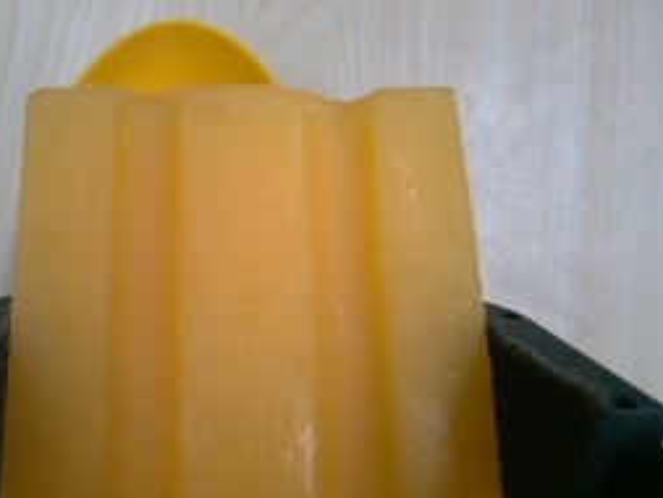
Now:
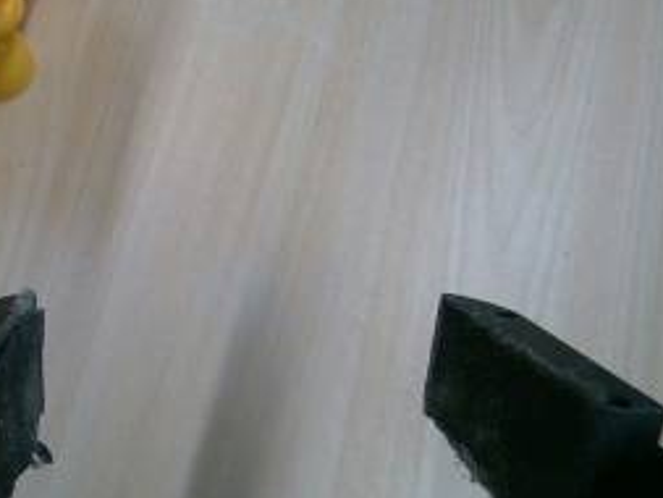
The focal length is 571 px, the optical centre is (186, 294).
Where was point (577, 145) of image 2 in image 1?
out of view
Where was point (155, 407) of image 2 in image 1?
out of view
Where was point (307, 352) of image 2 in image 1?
out of view
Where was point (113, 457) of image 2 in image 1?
out of view
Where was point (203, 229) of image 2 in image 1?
out of view
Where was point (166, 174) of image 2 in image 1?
hidden
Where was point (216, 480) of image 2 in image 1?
out of view
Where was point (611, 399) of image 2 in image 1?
on the gripper
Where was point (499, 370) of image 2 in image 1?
on the gripper
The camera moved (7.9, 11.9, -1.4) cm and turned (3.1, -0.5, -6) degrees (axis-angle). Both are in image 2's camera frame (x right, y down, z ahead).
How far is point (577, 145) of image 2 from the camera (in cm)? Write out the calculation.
In image 1: out of view, so can't triangulate
Estimated depth ≈ 18.9 cm
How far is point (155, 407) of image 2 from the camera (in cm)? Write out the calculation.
In image 1: out of view, so can't triangulate
Estimated depth ≈ 17.5 cm
